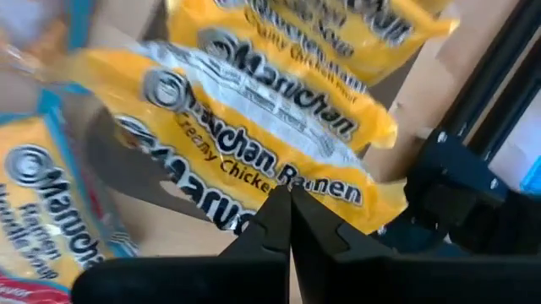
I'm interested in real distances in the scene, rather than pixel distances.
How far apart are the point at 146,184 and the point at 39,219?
0.224ft

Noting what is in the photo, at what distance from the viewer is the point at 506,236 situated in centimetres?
18.7

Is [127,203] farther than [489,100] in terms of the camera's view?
No

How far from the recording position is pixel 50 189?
15.7cm

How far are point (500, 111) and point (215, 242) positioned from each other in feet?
1.09

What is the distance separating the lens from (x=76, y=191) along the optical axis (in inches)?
6.48

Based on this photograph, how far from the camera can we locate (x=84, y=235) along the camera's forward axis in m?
0.17

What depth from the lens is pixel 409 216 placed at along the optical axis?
278 millimetres

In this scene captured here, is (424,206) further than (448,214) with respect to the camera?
Yes

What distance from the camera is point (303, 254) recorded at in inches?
3.31

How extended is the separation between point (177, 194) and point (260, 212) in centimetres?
16.2

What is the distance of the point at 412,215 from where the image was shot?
279 mm

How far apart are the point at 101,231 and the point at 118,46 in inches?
4.88

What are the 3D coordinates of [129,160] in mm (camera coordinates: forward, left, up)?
(203, 104, -6)

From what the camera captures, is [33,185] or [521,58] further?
[521,58]

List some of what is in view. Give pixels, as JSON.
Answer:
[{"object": "yellow noodle packet", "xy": [253, 160]}]

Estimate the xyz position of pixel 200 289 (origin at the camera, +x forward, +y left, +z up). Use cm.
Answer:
(3.6, 0.9, -1.8)

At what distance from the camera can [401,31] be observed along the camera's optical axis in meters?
0.14
